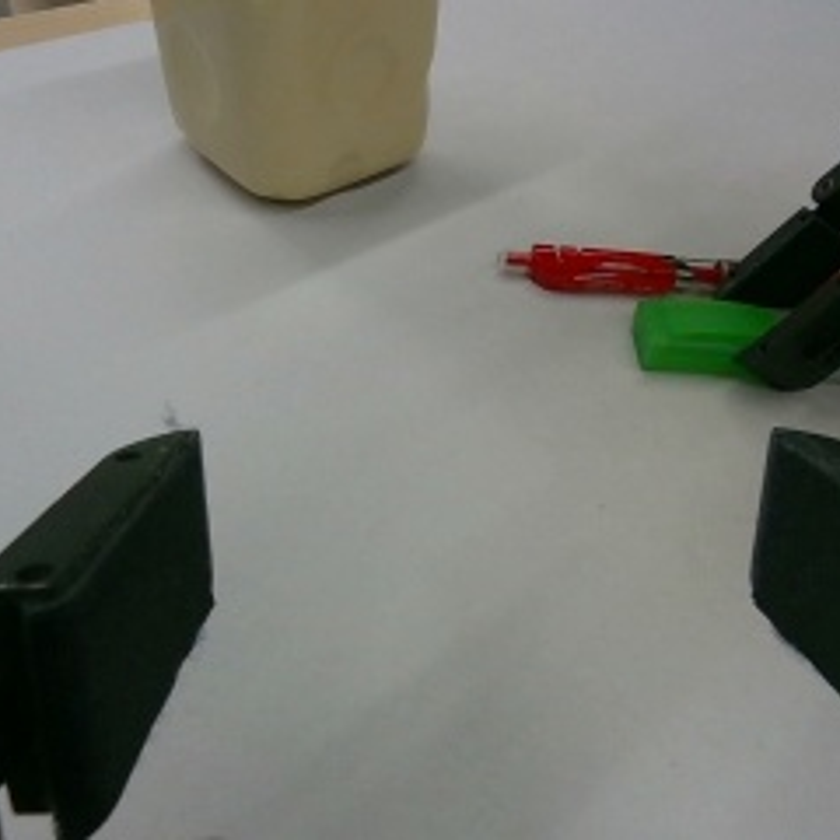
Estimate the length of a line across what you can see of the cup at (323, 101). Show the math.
Physical size ≈ 9.9 cm
Edge pixels: (169, 101), (428, 101)
Apparent size = 428 − 169 = 259 px
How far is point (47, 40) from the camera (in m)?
0.417
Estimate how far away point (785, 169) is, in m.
0.339
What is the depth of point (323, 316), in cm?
24.8
